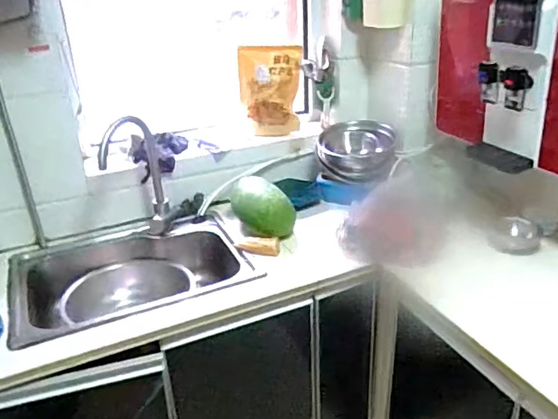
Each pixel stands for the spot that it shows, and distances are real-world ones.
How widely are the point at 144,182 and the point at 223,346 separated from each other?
55.8 centimetres

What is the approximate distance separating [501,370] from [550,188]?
0.646 meters

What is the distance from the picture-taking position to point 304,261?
1.360 meters

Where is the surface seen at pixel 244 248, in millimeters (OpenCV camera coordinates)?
(-94, 105, 1353)

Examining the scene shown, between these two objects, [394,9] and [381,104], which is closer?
[394,9]

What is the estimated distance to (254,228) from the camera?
143.8 centimetres

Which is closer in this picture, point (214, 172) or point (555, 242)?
point (555, 242)

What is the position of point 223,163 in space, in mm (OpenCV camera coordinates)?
(-178, -147, 1611)

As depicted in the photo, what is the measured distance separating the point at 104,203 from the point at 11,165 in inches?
10.86

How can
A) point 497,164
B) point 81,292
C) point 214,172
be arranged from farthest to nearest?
point 214,172 → point 81,292 → point 497,164

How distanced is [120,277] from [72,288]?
128 millimetres

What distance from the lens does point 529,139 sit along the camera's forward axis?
118.3 cm

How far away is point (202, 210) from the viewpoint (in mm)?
1600

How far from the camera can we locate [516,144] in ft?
4.073

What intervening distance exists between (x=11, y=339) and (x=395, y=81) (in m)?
1.270

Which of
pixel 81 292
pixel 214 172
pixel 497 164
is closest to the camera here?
pixel 497 164

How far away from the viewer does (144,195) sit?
1.602 metres

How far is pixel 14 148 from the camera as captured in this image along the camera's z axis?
1460mm

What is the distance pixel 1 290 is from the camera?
51.91 inches

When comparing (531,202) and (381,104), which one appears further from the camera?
(381,104)

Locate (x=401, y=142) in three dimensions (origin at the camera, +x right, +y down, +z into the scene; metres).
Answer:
(0.402, -0.218, 1.645)

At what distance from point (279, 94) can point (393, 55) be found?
15.36 inches

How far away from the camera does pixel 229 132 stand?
5.708 ft
